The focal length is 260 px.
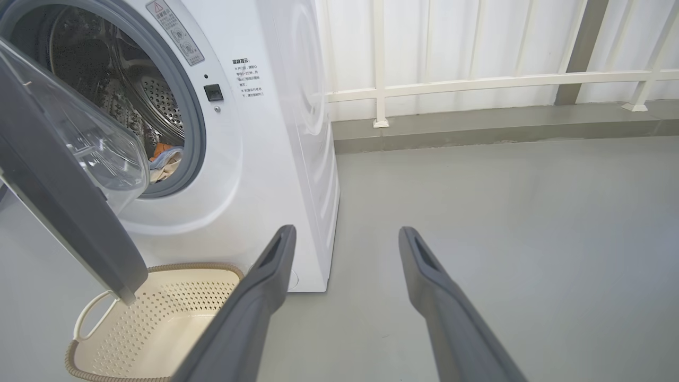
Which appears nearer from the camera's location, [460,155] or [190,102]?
[190,102]

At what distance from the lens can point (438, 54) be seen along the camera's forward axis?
0.995 metres

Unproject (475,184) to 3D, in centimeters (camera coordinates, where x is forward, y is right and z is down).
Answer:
(81.6, 42.8, -0.8)

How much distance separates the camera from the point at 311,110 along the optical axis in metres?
0.498

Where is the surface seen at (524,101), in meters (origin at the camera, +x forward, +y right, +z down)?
(1.106, 0.800, -0.373)

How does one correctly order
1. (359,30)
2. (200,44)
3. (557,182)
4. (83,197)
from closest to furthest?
1. (83,197)
2. (200,44)
3. (557,182)
4. (359,30)

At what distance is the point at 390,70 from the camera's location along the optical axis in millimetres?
1019

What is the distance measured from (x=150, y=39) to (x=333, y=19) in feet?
2.540

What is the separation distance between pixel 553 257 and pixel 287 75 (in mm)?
653

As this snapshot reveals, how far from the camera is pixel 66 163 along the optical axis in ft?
0.597

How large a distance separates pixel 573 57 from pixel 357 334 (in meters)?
1.241

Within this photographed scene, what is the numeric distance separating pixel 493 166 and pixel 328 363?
79.8 cm

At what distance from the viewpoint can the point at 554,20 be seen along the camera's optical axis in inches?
35.69

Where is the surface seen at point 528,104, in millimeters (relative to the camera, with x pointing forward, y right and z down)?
(1115, 823, -360)

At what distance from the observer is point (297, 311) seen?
1.767ft

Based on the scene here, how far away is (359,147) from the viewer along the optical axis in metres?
1.043

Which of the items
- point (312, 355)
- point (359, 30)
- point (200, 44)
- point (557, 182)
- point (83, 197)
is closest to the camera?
point (83, 197)

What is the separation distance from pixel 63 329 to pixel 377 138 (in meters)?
1.068

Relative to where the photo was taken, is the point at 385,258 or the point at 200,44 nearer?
the point at 200,44

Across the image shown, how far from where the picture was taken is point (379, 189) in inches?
33.54

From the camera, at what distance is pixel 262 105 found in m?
0.338

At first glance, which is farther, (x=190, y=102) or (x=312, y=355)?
(x=312, y=355)

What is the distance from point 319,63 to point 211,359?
626 mm
